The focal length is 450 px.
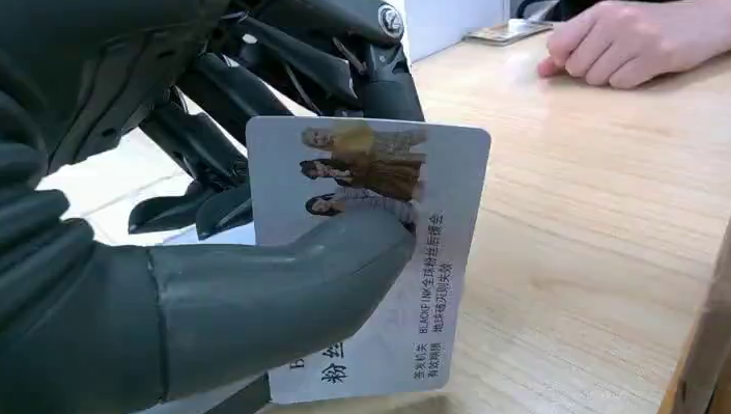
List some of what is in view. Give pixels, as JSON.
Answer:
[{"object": "card", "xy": [434, 184]}]

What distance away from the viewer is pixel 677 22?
1.078 feet

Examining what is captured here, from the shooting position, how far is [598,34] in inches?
13.25

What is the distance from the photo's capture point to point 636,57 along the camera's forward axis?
1.078 feet

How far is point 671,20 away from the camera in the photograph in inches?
12.92

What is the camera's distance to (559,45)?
1.164 ft
